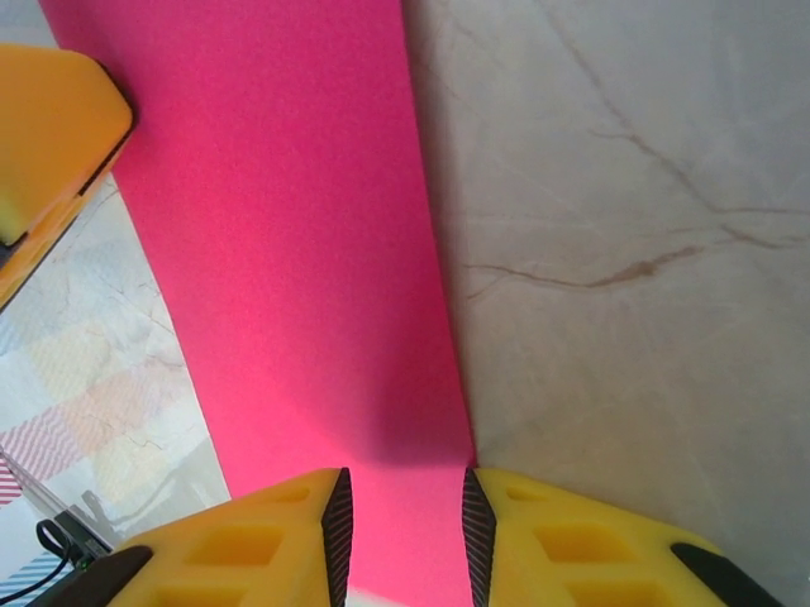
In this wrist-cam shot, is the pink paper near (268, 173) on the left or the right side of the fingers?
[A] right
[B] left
[B] left
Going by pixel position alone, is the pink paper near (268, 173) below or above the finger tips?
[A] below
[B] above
[B] above
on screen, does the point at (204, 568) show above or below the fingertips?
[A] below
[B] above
[A] below
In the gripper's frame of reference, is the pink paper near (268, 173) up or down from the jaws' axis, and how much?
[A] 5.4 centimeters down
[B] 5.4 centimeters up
[B] 5.4 centimeters up
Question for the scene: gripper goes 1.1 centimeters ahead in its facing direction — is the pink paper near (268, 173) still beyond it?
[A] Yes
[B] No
[A] Yes
